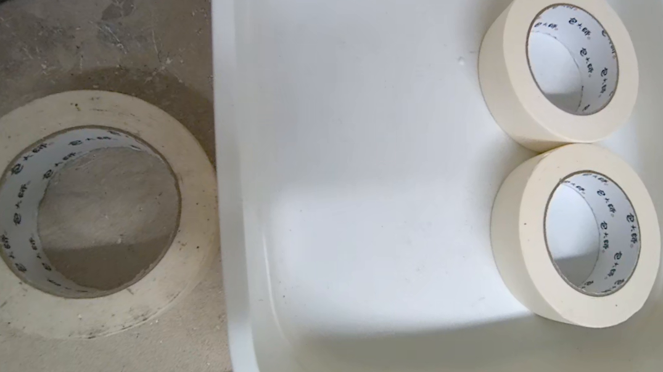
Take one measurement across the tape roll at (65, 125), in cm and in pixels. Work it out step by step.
True span ~ 11.3 cm
Edges: (80, 91), (80, 337)
Span in the image = 337 - 91 = 246 px
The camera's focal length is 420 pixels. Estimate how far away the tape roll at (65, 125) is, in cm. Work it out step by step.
Depth = focal length * true span / span in the image = 420 * 11.3 / 246 = 19.3 cm
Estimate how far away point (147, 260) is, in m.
0.239
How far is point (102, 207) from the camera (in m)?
0.237
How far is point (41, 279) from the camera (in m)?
0.202
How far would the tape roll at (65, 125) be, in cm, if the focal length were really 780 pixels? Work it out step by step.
Depth = focal length * true span / span in the image = 780 * 11.3 / 246 = 35.8 cm
